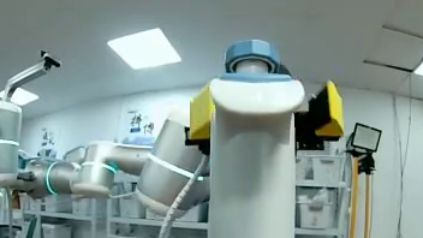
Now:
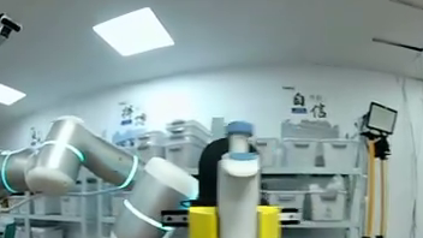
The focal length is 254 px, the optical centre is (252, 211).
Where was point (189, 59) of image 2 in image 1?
[195, 75]
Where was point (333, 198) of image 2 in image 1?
[319, 209]
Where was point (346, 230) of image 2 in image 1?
[334, 237]
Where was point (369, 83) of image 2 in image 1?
[362, 101]
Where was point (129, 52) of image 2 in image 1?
[139, 66]
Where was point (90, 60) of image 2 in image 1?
[103, 71]
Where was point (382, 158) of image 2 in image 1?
[368, 173]
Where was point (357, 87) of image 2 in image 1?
[350, 105]
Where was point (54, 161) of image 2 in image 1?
[95, 177]
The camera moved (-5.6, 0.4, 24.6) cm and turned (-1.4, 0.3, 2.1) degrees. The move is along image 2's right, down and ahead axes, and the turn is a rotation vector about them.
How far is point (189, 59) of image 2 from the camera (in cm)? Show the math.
Match in image 1: (195, 75)
Lens distortion: too large to triangulate
Estimated depth: about 232.0 cm
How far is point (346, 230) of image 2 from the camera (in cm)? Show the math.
Match in image 1: (334, 237)
Lens distortion: too large to triangulate
Estimated depth: about 235.5 cm
